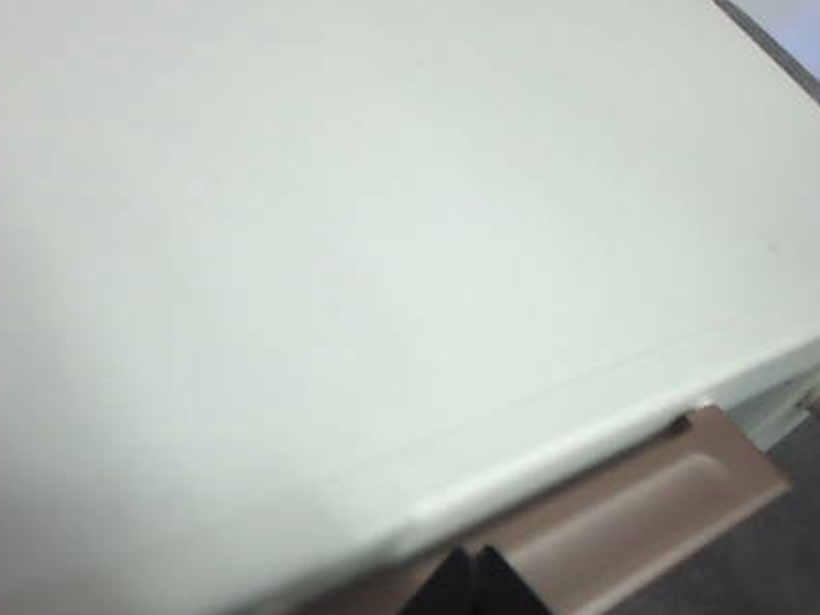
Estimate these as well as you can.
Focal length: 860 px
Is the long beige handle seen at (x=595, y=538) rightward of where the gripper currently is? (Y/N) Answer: Y
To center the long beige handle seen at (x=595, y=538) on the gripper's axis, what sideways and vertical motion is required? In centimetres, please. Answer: Right by 2.3 centimetres; down by 2.2 centimetres
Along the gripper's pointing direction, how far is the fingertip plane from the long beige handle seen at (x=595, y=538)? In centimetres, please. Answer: About 4.4 centimetres
